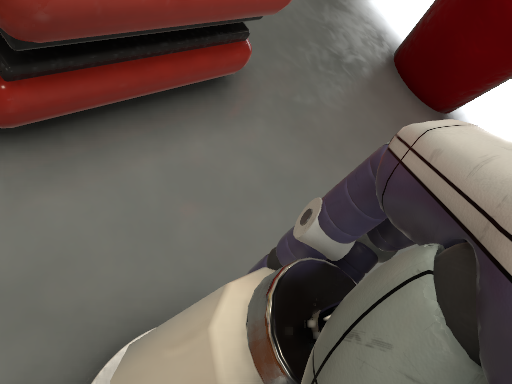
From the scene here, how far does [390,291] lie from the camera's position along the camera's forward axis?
0.08 metres

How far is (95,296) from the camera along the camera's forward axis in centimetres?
26.9

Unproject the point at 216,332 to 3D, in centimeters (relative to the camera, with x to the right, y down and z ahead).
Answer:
(-1.2, 4.1, 14.1)

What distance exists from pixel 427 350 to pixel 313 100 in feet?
1.44

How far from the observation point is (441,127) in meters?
0.11

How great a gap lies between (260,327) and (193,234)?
20.2 centimetres

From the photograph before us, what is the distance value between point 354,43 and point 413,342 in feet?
1.94

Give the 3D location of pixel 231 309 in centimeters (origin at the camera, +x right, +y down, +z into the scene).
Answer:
(-0.7, 3.5, 14.5)

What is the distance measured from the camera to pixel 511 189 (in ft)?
0.26

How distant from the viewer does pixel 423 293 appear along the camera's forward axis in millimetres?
78

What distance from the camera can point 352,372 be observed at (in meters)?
0.08

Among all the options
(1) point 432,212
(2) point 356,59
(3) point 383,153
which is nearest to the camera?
(1) point 432,212

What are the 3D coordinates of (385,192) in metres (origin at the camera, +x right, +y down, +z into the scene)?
(0.030, 0.000, 0.114)

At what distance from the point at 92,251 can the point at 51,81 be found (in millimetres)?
99

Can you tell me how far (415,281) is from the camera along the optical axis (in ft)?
0.26

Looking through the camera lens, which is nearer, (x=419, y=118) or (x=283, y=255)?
(x=283, y=255)

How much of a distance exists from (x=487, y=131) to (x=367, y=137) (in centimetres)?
41.5

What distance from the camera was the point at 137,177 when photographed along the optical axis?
32.6cm

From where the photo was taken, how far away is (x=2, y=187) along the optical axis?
0.893 feet

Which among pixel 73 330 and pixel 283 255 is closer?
pixel 283 255

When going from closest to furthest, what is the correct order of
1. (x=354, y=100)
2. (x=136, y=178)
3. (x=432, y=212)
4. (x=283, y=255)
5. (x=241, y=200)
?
(x=432, y=212) → (x=283, y=255) → (x=136, y=178) → (x=241, y=200) → (x=354, y=100)

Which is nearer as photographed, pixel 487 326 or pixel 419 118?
pixel 487 326

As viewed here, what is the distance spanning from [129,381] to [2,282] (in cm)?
10.6
